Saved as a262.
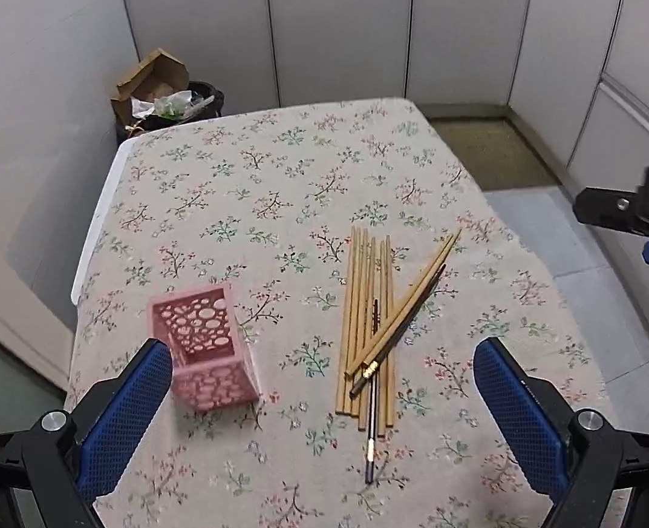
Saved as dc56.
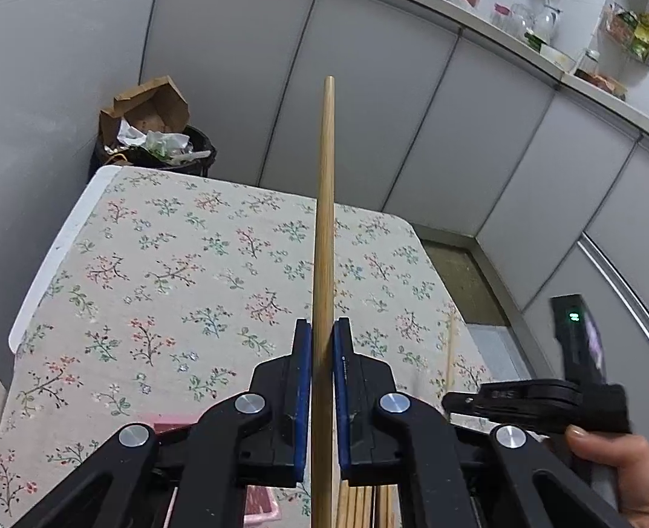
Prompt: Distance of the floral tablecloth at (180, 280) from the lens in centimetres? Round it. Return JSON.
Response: {"answer_cm": 43}

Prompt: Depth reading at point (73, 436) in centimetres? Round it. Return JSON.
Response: {"answer_cm": 25}

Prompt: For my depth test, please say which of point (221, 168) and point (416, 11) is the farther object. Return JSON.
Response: {"answer": "point (221, 168)"}

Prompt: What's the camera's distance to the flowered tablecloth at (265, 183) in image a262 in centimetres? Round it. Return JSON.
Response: {"answer_cm": 54}

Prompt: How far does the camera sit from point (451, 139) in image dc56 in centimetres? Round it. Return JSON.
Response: {"answer_cm": 104}

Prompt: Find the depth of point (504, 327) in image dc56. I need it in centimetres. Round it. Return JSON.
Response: {"answer_cm": 111}

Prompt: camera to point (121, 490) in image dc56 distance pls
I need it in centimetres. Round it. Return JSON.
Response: {"answer_cm": 5}

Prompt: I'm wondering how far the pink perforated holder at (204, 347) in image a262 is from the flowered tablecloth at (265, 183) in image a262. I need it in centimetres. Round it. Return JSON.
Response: {"answer_cm": 28}

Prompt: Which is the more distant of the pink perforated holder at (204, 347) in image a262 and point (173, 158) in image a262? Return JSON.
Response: {"answer": "point (173, 158) in image a262"}

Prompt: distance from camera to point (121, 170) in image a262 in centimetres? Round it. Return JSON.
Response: {"answer_cm": 58}

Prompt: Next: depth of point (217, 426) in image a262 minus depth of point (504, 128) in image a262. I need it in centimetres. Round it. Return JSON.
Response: {"answer_cm": -85}

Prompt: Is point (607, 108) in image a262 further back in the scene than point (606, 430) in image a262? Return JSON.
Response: {"answer": true}

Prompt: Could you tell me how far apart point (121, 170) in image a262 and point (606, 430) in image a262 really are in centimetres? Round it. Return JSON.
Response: {"answer_cm": 70}

